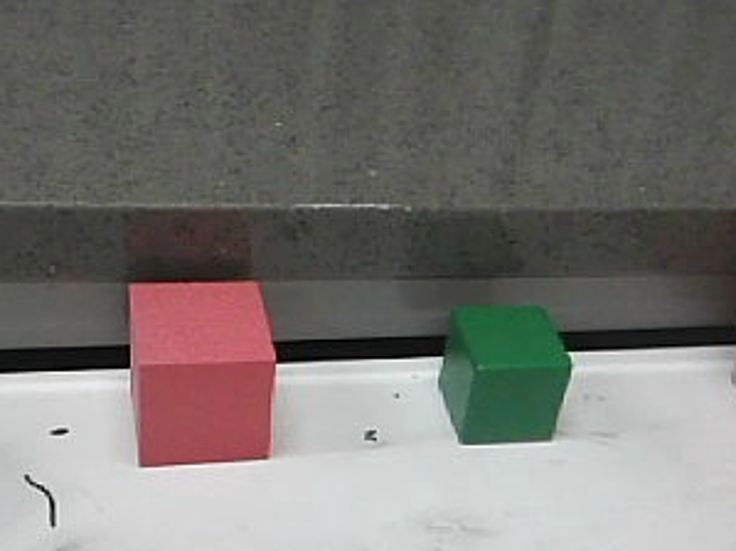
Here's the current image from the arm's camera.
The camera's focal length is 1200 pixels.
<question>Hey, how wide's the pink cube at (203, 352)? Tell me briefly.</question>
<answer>About 61 mm across.</answer>
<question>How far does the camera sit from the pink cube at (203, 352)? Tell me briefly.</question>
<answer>Looks like 522 mm.</answer>
